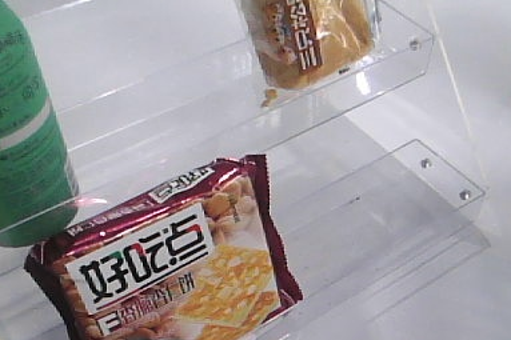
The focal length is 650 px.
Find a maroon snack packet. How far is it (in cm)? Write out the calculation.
Position in the image: (183, 263)
Opposite edges: (65, 325), (274, 226)
Size in the image = sqrt((274 - 65)**2 + (325 - 226)**2) = 231 px
Physical size ~ 13.4 cm
Distance from the camera = focal length * physical size / size in the image = 650 * 13.4 / 231 = 37.7 cm
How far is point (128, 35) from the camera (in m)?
0.69
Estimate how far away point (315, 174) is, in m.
0.56
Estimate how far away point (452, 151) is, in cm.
57.8
